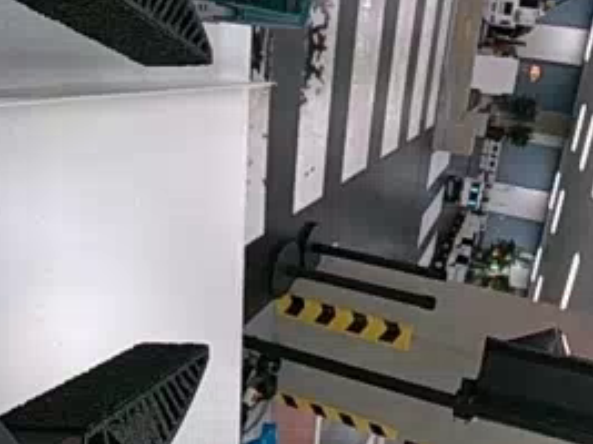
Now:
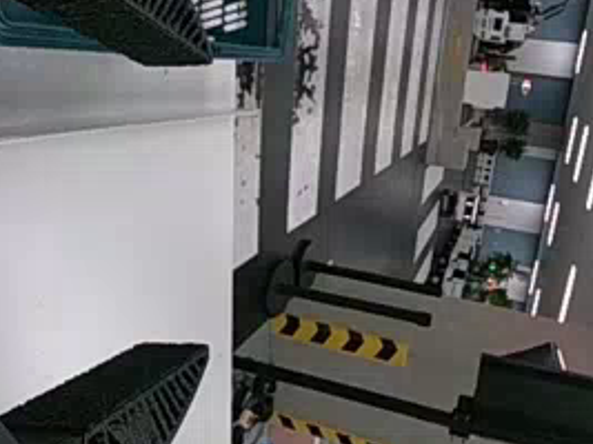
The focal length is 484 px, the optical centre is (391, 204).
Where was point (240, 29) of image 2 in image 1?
out of view
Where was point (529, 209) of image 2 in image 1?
[534, 197]
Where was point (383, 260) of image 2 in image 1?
[386, 244]
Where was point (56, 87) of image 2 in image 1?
[72, 49]
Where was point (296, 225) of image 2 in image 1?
[302, 207]
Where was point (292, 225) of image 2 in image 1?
[297, 207]
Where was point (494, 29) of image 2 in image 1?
[504, 14]
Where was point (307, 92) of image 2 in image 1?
[315, 72]
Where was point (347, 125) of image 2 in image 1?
[355, 107]
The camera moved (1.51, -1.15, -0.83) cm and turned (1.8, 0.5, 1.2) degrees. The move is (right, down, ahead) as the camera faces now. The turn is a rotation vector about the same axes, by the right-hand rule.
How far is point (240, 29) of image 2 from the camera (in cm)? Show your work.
Same point in image 1: out of view, so can't triangulate
Depth by eye ≈ 47.6 cm
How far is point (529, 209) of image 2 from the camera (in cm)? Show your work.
Same point in image 1: (534, 197)
Lens distortion: small
Corrected for the turn = (534, 197) rotated by (-1.8, -0.5, -1.2) degrees = (529, 209)
Disparity in x = 529 − 529 = 0 px, too small to triangulate
Depth by eye ≈ 1400.7 cm
